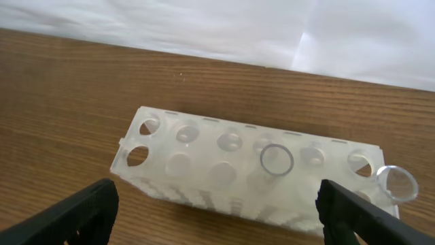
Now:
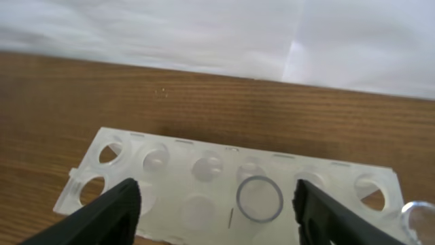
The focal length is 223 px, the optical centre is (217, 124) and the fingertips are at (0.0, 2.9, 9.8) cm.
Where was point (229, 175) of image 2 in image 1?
[247, 148]
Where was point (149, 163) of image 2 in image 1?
[178, 137]
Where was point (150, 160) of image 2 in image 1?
[178, 135]
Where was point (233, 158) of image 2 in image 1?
[251, 134]
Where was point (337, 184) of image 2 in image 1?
[334, 156]
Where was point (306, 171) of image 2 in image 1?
[310, 146]
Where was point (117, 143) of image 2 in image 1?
[152, 119]
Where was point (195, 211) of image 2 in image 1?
[221, 174]
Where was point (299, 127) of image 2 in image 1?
[305, 112]
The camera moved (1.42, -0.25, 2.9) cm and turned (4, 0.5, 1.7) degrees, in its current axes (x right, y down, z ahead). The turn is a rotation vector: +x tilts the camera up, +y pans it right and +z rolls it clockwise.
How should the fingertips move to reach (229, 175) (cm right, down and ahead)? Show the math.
In image 1: (247, 148)
Lens distortion: small
Without the rotation = (247, 148) rotated by (-4, -0.5, -1.7) degrees = (246, 163)
Parallax in x = 246 - 229 = 17 px
Pixels from centre = 246 - 217 = 29 px
Depth = (focal length · move right - pixels from centre · move ahead) / parallax = (223 · 1.42 - 29 · 2.9) / 17 = (316.66 - 84.1) / 17 = 232.56 / 17 = 13.7 cm
Right of the camera = (x - centre x) · depth / focal length = (229 - 217) · 13.7 / 223 = 0.7 cm
Down from the camera = (y - centre y) · depth / focal length = (175 - 124) · 13.7 / 223 = 3.1 cm
From the fingertips = (right, down, depth) - fingertips = (0.7, 3.1, 13.7) - (0.0, 2.9, 9.8) = (0.7, 0.2, 3.9) cm
Would the fingertips close on that exact spot? no
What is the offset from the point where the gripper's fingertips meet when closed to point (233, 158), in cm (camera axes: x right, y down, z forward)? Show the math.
In image 1: (251, 134)
Lens distortion: small
Without the rotation = (251, 134) rotated by (-4, -0.5, -1.7) degrees = (250, 149)
Parallax in x = 250 - 233 = 17 px
Pixels from centre = 250 - 217 = 33 px
Depth = (focal length · move right - pixels from centre · move ahead) / parallax = (223 · 1.42 - 33 · 2.9) / 17 = (316.66 - 95.7) / 17 = 220.96 / 17 = 13.0 cm
Right of the camera = (x - centre x) · depth / focal length = (233 - 217) · 13.0 / 223 = 0.9 cm
Down from the camera = (y - centre y) · depth / focal length = (158 - 124) · 13.0 / 223 = 2.0 cm
From the fingertips = (right, down, depth) - fingertips = (0.9, 2.0, 13.0) - (0.0, 2.9, 9.8) = (0.9, -0.9, 3.2) cm
Would the fingertips close on that exact spot? no
